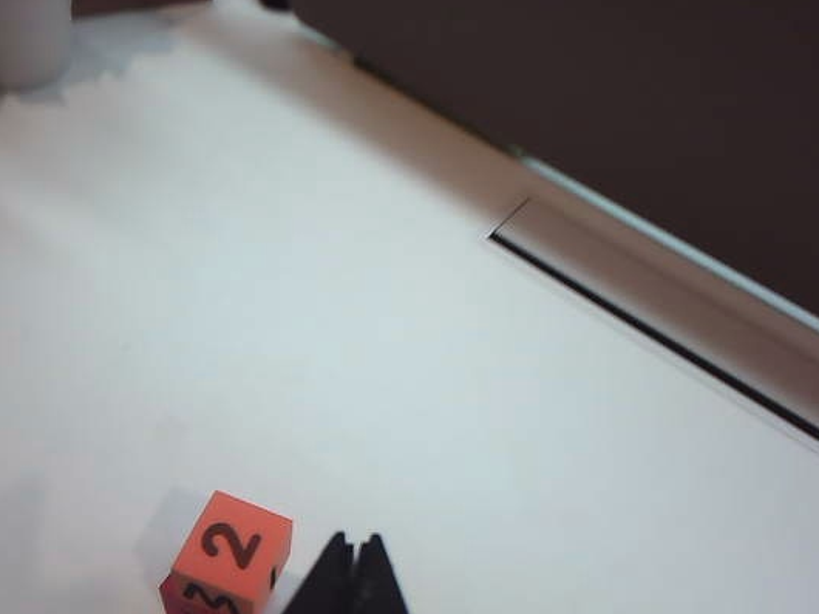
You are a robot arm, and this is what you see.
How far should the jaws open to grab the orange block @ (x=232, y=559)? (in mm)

About 54 millimeters.

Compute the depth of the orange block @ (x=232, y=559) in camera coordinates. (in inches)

About 15.5 inches.

